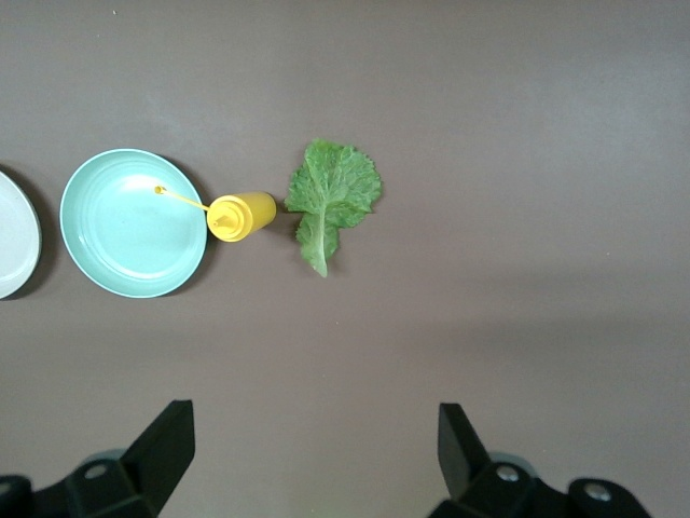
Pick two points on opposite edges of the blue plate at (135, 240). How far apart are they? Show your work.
Real size: about 19.8 cm
Edge pixels: (133, 149), (133, 297)
Size in the image = 297 - 149 = 148 px
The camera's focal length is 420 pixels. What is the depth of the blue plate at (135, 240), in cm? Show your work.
Distance from the camera = focal length * real size / size in the image = 420 * 19.8 / 148 = 56.2 cm
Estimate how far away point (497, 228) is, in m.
0.559
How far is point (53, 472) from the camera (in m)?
0.655
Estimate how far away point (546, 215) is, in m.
0.553
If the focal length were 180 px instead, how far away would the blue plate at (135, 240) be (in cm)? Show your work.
Distance from the camera = focal length * real size / size in the image = 180 * 19.8 / 148 = 24.1 cm
